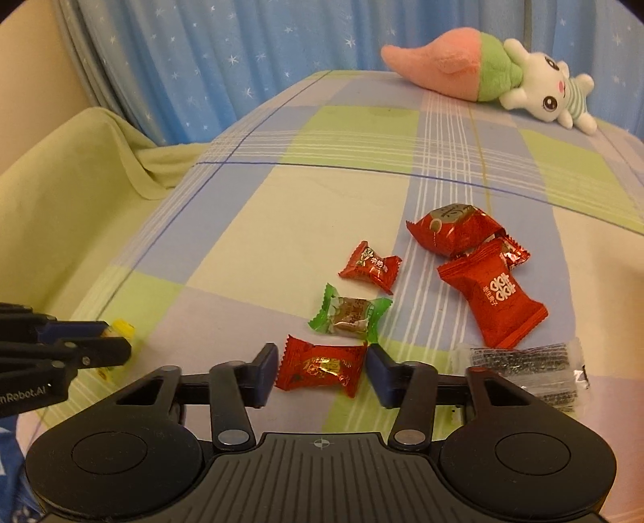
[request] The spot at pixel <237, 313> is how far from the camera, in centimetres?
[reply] 20 centimetres.
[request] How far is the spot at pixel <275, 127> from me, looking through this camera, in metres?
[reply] 0.39 metres.
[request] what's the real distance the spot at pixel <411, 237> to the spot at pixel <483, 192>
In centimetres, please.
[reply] 10 centimetres.
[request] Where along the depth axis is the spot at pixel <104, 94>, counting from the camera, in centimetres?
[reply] 81 centimetres.
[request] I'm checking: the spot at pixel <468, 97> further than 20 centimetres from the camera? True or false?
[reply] True.
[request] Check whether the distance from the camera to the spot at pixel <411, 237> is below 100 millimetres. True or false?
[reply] False.
